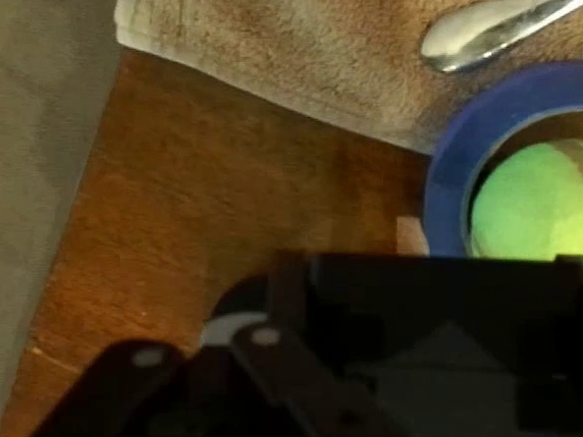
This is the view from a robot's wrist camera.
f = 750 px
what depth is pixel (460, 35) at
A: 49 cm
B: 28 cm
B
what depth is pixel (510, 40) at
A: 27 cm
B: 127 cm
C: 13 cm
D: 59 cm
A
what depth is pixel (309, 232) at
A: 31 cm
B: 59 cm
A
what depth is pixel (546, 103) at
A: 39 cm
B: 26 cm
B
